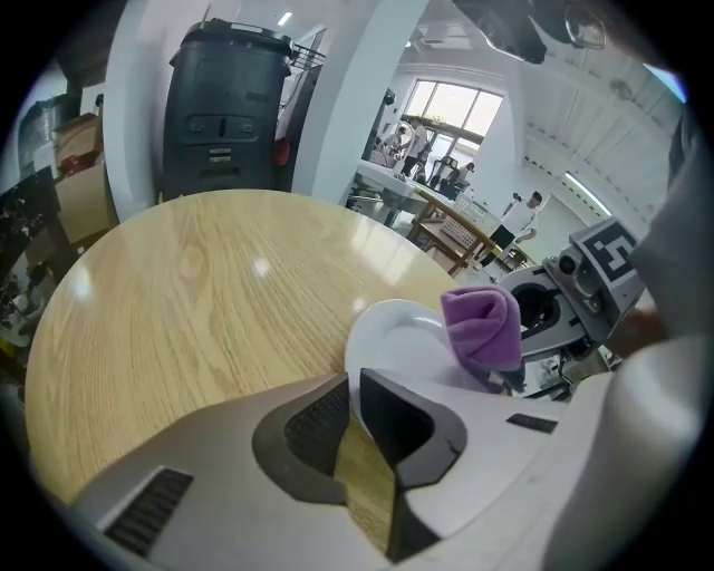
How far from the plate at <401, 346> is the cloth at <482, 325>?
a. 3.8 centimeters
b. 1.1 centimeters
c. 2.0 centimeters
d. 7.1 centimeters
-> d.
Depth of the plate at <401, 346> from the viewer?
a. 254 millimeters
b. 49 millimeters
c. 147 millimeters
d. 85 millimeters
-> c.
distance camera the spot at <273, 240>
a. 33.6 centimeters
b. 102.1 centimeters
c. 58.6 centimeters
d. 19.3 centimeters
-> d.
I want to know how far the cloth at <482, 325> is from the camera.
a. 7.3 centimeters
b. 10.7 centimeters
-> b.
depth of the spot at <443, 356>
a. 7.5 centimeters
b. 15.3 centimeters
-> b.
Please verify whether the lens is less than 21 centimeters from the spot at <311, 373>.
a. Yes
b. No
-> a.
